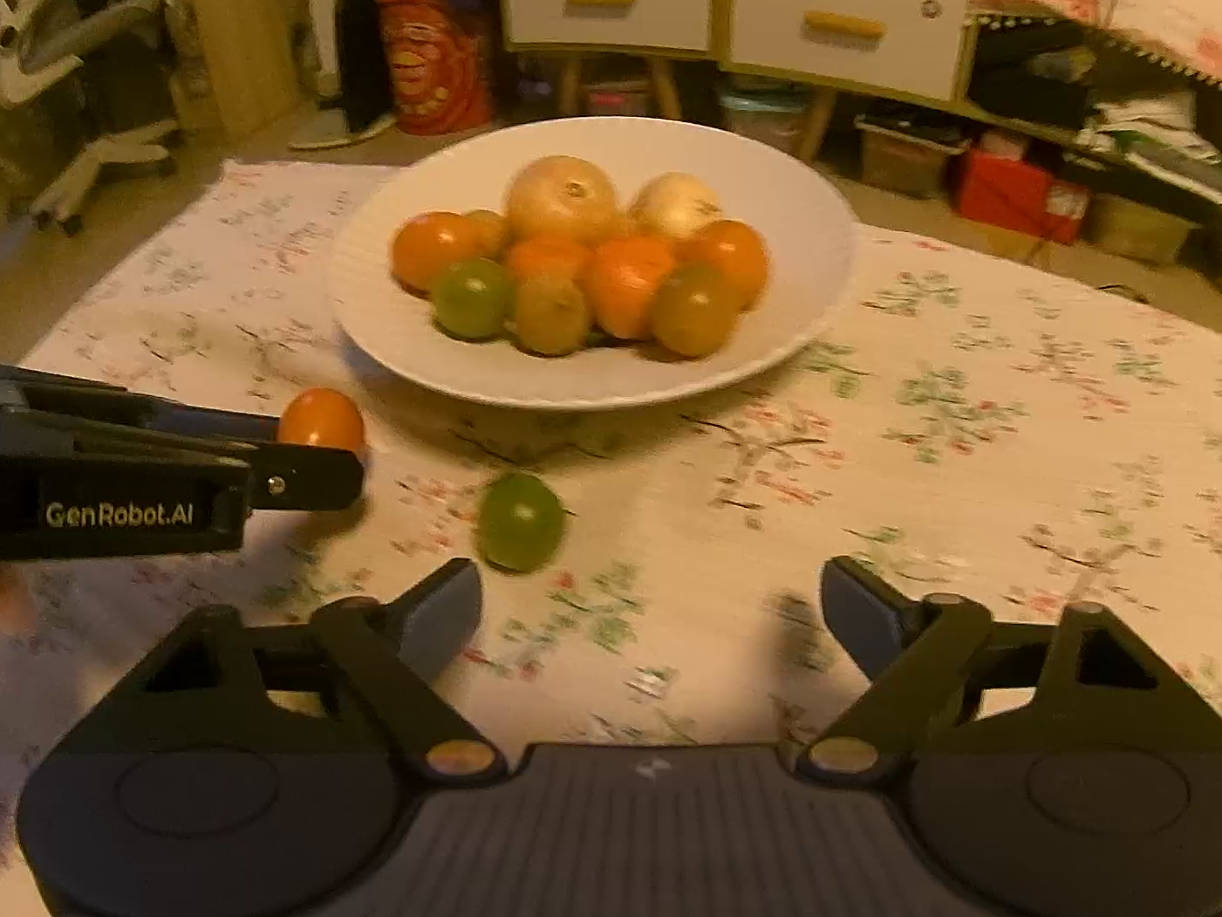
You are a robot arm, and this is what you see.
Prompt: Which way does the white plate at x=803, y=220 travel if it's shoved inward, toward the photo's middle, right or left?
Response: Left

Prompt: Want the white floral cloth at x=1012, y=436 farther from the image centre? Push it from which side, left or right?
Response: Left

